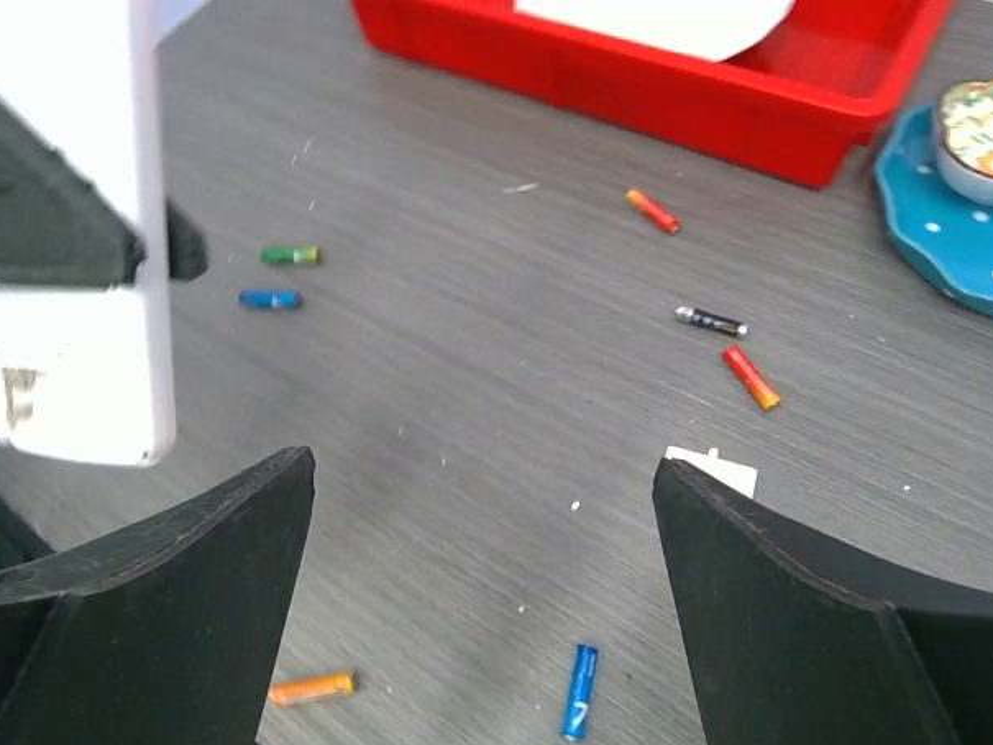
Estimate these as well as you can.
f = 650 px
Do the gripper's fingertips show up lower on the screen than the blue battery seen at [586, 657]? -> no
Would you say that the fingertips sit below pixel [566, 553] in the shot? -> no
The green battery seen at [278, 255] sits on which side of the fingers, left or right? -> left
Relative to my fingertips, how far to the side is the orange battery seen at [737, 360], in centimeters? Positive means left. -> -14.2
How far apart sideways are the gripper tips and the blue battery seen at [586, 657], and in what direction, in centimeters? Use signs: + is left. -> -4.8
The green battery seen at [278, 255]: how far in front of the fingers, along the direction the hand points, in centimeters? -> 28.5
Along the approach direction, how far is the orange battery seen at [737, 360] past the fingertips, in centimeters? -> 17.0
